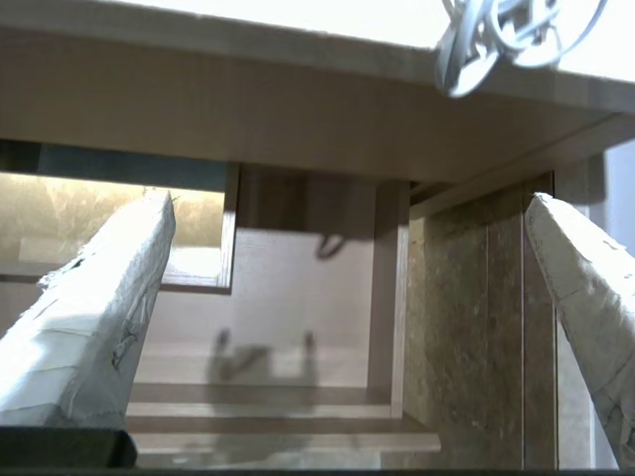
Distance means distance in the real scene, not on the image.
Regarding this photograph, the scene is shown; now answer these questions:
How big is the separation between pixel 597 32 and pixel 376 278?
51.6 cm

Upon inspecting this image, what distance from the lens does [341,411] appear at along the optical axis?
2.020 ft

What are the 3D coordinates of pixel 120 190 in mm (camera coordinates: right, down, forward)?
(-288, -70, 674)

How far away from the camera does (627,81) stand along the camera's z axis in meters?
0.237

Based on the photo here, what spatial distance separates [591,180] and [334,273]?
1.233ft

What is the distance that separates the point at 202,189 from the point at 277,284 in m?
0.184

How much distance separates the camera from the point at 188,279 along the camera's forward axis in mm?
674

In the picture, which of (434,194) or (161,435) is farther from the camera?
(434,194)

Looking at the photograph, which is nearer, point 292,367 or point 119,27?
point 119,27

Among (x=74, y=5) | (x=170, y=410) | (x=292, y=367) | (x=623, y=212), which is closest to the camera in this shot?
(x=74, y=5)

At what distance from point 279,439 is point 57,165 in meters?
0.483

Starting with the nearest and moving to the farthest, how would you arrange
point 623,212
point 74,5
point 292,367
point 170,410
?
point 74,5 → point 623,212 → point 170,410 → point 292,367

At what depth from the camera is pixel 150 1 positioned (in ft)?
0.615

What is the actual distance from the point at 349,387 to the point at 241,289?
0.223m

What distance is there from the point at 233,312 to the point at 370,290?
218 mm

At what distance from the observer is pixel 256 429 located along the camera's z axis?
21.19 inches

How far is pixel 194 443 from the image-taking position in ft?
1.689

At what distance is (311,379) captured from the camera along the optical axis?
70.3 centimetres

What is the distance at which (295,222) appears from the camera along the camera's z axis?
0.724m

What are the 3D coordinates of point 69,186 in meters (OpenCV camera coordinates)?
(-0.355, -0.074, 0.658)

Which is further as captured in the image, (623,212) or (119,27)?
(623,212)

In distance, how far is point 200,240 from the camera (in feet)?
2.274

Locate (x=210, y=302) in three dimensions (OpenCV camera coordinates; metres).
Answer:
(-0.158, 0.095, 0.684)
